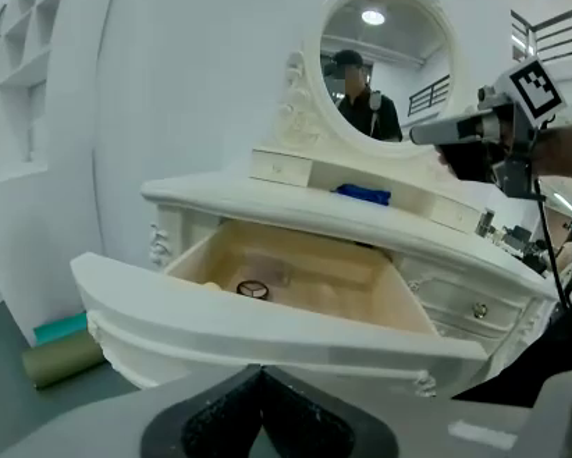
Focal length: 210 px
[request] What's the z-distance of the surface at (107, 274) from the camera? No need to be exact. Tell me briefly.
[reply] The distance from the camera to the surface at (107, 274) is 13 cm.
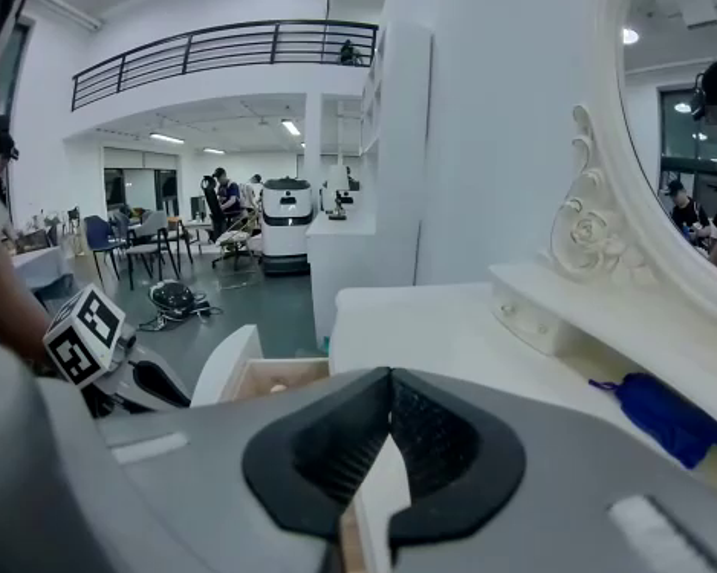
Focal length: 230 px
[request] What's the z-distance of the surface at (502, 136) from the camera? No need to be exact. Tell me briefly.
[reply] The distance from the camera to the surface at (502, 136) is 47 cm.
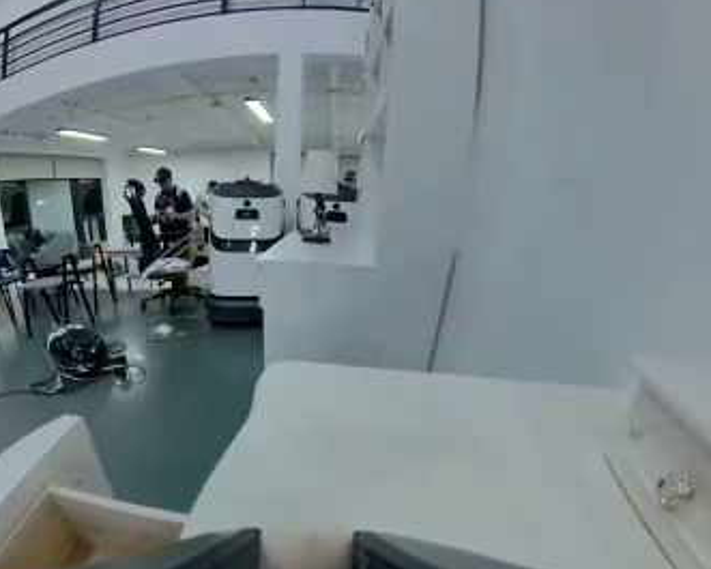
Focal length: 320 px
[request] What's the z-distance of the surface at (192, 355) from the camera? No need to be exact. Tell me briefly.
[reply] The distance from the camera to the surface at (192, 355) is 186 cm.
